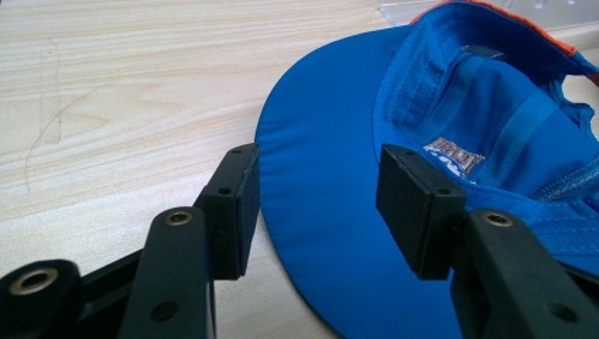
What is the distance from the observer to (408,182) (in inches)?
3.43

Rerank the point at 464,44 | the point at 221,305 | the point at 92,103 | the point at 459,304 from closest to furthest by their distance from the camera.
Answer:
the point at 459,304 < the point at 221,305 < the point at 92,103 < the point at 464,44

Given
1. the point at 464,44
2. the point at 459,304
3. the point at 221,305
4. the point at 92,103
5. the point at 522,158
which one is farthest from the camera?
the point at 464,44

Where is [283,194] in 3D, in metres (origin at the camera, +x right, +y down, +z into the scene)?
(-0.008, 0.012, 0.148)

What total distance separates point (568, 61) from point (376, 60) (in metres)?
0.123

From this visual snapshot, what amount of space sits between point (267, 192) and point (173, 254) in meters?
0.086

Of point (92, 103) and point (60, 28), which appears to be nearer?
point (92, 103)

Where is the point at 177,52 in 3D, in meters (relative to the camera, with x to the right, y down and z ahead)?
(-0.083, -0.079, 0.207)

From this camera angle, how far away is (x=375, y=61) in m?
0.167

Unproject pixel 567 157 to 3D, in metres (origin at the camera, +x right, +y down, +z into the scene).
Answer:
(0.133, -0.006, 0.151)

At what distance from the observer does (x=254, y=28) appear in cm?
23.2

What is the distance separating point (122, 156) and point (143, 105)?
0.037m

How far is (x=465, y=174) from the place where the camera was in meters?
0.169

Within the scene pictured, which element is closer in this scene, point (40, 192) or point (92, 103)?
point (40, 192)

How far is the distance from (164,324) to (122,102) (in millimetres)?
169

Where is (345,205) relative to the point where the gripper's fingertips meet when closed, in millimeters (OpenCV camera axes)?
(18, 22, 45)

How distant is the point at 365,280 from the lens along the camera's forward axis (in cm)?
13.7

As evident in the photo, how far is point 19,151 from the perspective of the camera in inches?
6.05

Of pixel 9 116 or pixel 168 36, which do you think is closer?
pixel 9 116

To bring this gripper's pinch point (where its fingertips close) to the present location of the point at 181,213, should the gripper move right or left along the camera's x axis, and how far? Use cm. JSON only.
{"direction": "left", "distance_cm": 3.3}

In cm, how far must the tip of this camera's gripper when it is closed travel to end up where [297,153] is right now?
4.5

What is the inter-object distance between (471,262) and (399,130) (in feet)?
0.381

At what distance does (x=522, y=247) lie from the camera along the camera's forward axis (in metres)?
0.061

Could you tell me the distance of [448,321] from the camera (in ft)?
0.431

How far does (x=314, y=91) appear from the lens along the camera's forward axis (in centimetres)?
15.4

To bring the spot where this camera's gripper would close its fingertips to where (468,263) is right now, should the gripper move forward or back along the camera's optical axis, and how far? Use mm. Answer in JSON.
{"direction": "back", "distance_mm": 37}

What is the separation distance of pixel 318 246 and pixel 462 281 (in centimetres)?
7.6
